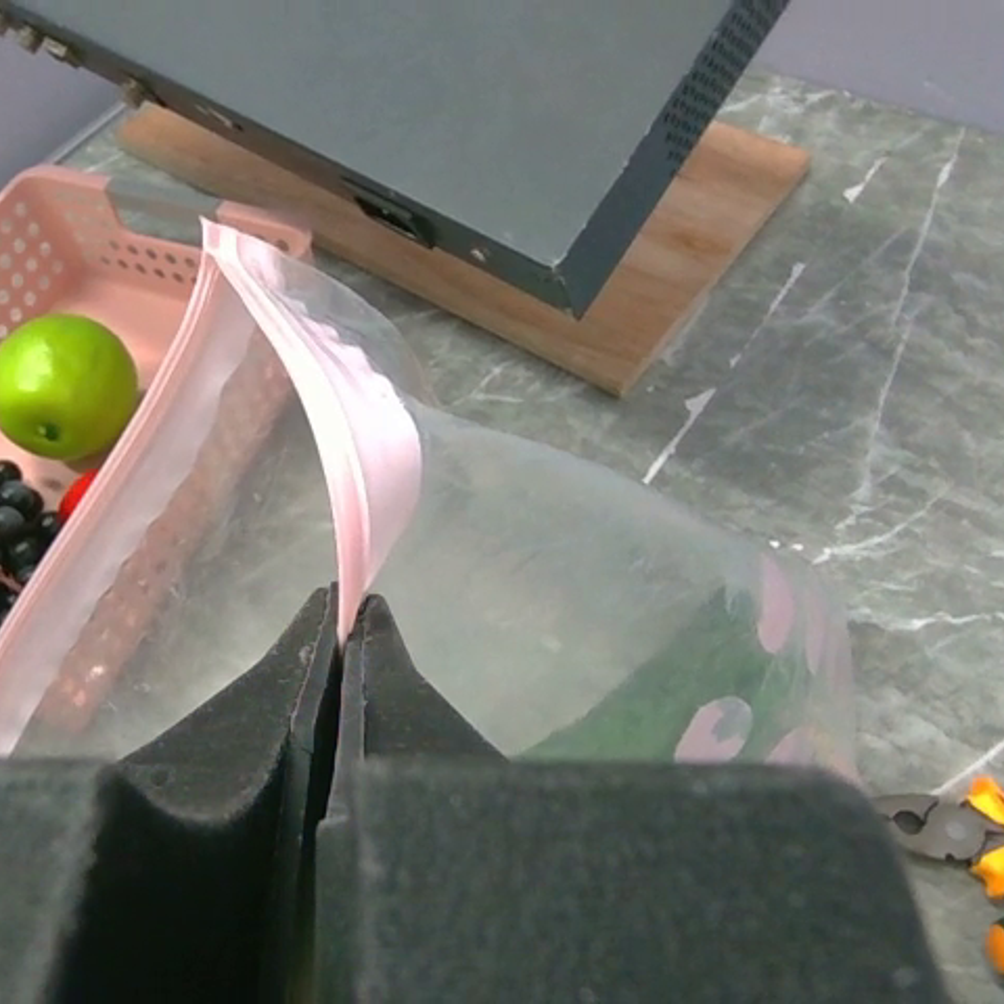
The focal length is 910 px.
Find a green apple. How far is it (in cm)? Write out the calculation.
Location: (61, 360)
Edge pixels: (63, 314), (63, 461)
Size in pixels = 461 − 314 = 147 px
Actual size ≈ 7.9 cm
Depth = focal length × actual size / size in pixels = 910 × 7.9 / 147 = 48.9 cm
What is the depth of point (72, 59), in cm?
37.4
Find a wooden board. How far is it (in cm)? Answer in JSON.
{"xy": [745, 168], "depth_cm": 56.5}
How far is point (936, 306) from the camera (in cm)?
50.4
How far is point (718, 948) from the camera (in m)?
0.029
